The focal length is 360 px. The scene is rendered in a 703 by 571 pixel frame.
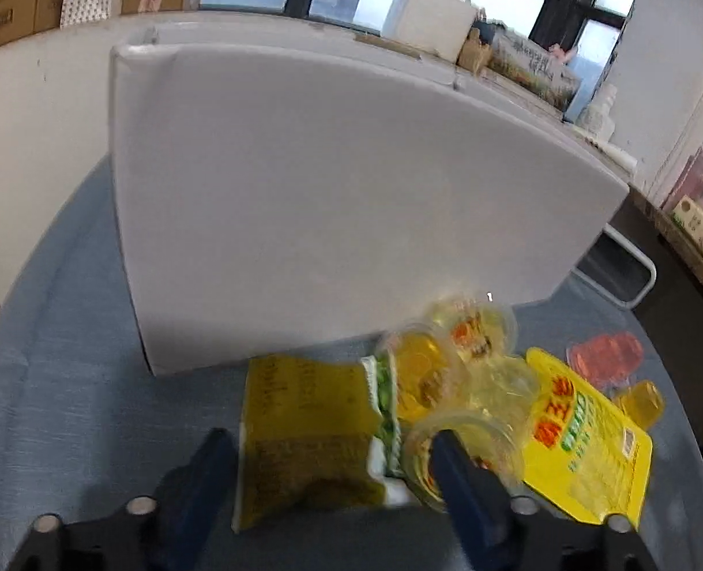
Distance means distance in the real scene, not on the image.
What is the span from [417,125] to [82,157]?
1.556 feet

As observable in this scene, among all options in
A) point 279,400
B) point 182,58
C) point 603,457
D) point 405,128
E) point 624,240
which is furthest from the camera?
point 624,240

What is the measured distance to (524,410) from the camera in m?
0.14

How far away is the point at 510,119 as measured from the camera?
104 mm

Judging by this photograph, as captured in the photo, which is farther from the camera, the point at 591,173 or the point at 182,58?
the point at 591,173

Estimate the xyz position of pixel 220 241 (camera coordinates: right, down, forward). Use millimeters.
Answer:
(-37, -13, 96)

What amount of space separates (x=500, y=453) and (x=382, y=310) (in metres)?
0.08

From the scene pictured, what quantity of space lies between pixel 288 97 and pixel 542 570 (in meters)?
0.12

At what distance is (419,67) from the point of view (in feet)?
0.93

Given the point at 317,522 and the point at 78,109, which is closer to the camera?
the point at 317,522

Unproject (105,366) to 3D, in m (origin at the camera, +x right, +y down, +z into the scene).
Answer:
(-0.102, 0.030, 0.119)

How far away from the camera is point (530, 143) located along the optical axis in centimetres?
11.6

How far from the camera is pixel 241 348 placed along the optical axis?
135 millimetres

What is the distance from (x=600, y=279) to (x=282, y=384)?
1.169 feet

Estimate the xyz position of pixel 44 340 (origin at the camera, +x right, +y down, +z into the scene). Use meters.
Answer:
(-0.139, 0.018, 0.115)

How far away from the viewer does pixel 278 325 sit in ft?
0.44

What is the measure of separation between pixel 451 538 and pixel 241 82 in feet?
0.53

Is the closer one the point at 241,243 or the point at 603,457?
the point at 241,243

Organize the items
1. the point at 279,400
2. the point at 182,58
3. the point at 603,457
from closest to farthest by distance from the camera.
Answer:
the point at 182,58
the point at 279,400
the point at 603,457

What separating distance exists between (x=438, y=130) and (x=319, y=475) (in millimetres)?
112

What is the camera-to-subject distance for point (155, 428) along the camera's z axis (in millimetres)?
109

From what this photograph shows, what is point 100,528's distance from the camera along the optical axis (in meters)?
0.05

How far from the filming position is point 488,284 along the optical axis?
0.613 feet
